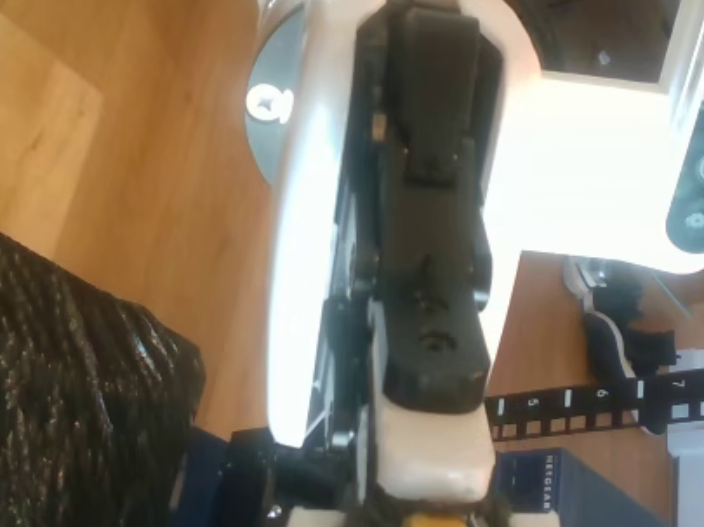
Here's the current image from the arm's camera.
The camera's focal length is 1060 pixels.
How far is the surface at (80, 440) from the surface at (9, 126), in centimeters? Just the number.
24.2
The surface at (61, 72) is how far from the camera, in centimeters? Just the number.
78.2
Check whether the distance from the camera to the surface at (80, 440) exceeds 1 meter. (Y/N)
N.
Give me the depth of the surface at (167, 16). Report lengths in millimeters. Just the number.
2116
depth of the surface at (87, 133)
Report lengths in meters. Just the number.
0.791
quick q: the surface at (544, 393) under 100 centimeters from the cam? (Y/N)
Y.
